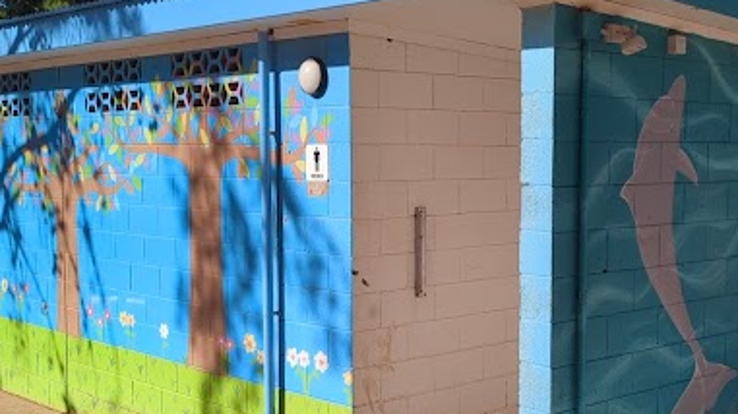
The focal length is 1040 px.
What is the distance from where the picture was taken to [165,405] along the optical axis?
7.33m

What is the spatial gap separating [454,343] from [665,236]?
5.59 ft

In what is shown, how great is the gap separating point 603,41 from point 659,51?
547 millimetres

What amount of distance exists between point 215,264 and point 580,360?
9.02 feet

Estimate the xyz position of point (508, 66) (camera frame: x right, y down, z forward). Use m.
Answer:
(0.93, -0.93, 6.86)

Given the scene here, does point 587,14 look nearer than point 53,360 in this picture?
Yes

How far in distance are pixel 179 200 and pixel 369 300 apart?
5.71ft

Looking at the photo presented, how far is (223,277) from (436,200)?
147 centimetres

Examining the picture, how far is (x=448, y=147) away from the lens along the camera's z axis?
6.51m

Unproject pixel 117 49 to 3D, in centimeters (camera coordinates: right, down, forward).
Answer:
(-173, -109, 737)

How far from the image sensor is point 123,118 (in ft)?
24.9

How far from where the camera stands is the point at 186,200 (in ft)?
23.1

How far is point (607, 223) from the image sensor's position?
5075 mm

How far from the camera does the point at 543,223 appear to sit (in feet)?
15.9

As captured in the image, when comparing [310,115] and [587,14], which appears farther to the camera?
[310,115]

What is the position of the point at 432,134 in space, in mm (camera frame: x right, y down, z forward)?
(396, -445, 6390)

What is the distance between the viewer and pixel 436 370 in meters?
6.50

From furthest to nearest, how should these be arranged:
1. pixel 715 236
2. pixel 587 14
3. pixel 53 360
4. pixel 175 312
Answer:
pixel 53 360 → pixel 175 312 → pixel 715 236 → pixel 587 14

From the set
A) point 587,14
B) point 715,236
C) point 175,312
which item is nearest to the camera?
point 587,14

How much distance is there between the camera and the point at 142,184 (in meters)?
7.41

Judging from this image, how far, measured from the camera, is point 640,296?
5294mm

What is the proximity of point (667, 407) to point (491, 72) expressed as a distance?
2457 millimetres

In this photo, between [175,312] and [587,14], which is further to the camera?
[175,312]
